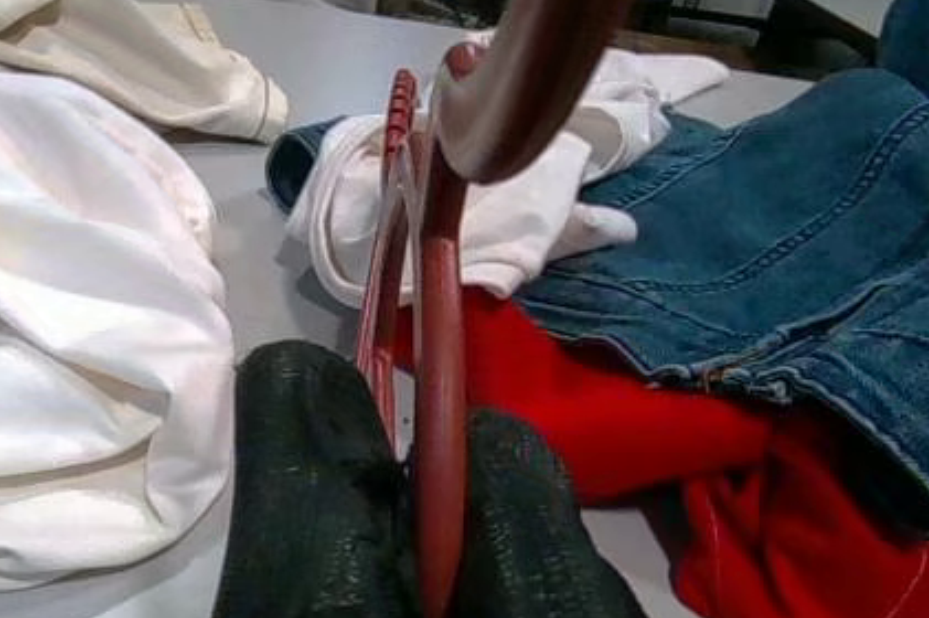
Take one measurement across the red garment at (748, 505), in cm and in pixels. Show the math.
Real span ≈ 6.0 cm
Edge pixels: (708, 617), (783, 411)
Apparent span = √((783 - 708)² + (617 - 411)²) = 219 px
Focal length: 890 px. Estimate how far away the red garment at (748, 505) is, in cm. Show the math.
Distance = focal length · real span / apparent span = 890 · 6.0 / 219 = 24.4 cm
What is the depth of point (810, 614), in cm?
22.9
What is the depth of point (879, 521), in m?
0.22
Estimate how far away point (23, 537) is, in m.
0.23
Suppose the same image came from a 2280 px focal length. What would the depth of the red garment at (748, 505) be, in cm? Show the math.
Distance = focal length · real span / apparent span = 2280 · 6.0 / 219 = 62.5 cm
